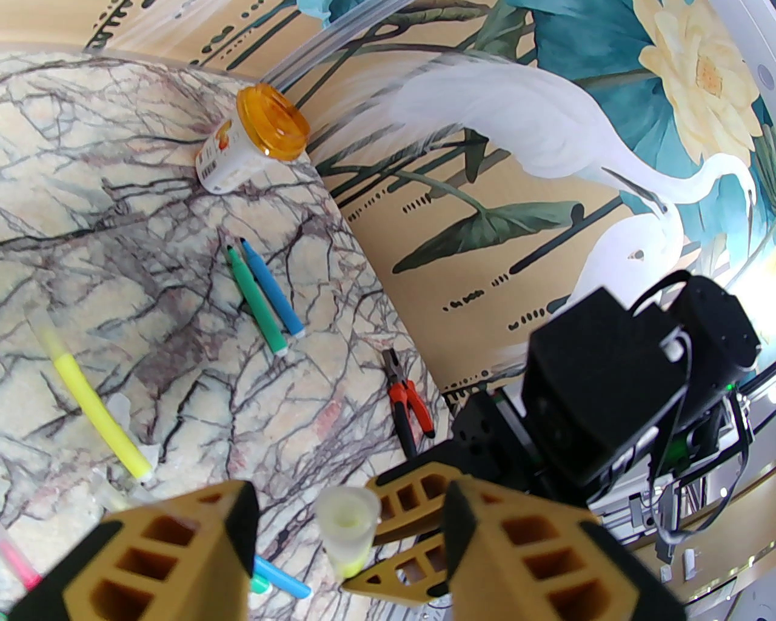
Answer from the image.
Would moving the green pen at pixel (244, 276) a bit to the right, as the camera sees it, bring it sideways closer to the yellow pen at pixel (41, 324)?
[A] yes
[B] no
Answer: B
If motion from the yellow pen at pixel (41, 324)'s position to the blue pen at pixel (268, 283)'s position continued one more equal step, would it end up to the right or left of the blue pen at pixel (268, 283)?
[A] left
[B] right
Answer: B
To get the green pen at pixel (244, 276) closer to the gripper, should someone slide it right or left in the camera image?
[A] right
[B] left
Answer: A
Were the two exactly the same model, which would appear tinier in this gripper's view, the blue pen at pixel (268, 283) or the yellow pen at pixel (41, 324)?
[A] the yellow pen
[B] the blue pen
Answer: B
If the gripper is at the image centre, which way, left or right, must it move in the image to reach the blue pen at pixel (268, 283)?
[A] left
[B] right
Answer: A
